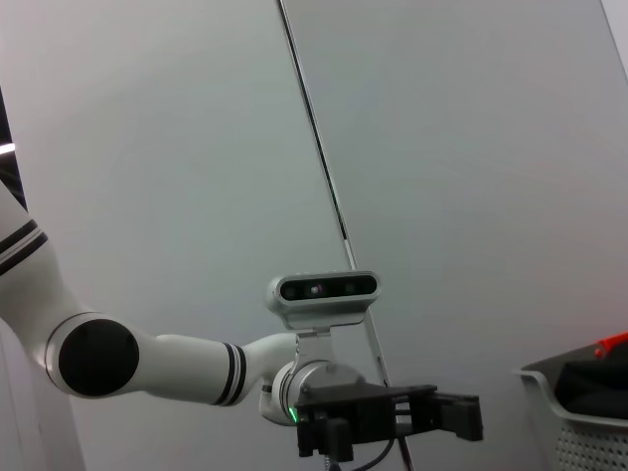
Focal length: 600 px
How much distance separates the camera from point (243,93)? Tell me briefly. Approximately 66.7 cm.
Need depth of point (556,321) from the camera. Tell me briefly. Approximately 65.9 cm.
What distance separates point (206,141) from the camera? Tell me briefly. Maybe 65.7 cm.
